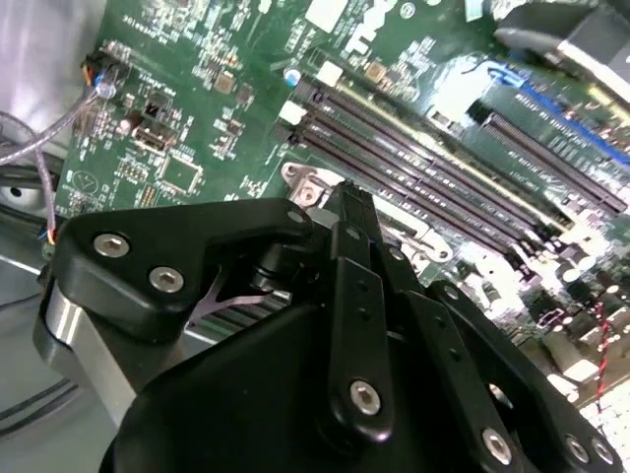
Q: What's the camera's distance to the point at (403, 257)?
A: roughly 13.1 centimeters
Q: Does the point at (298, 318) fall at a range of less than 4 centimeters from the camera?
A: no
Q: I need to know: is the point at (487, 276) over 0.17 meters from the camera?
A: yes
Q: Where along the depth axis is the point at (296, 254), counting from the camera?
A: roughly 11.2 centimeters
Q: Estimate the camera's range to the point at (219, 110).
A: roughly 17.2 centimeters
